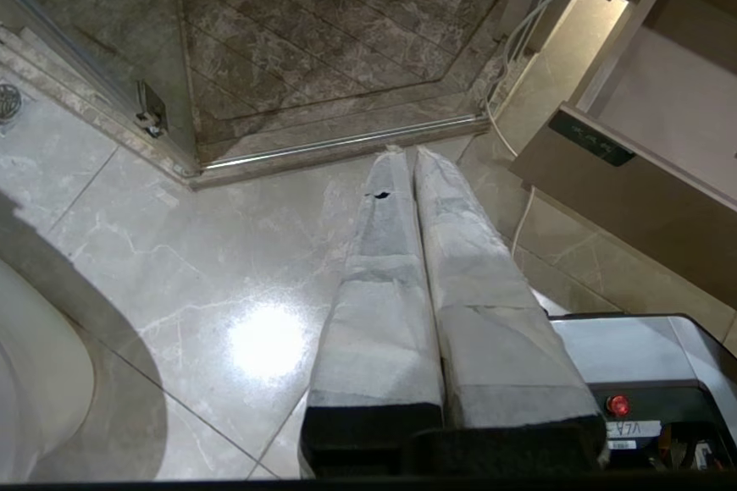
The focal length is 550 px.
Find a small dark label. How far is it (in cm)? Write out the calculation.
Position in the image: (567, 124)
Opposite edges: (553, 117), (627, 161)
Apparent size = sqrt((627 - 553)^2 + (161 - 117)^2) = 86 px
True size ≈ 10.0 cm
Depth = focal length * true size / apparent size = 550 * 10.0 / 86 = 64.0 cm
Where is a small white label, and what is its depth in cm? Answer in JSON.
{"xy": [634, 428], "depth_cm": 75.7}
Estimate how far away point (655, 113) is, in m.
0.85
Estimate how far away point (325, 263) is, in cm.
105.7
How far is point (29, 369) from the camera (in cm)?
81.2
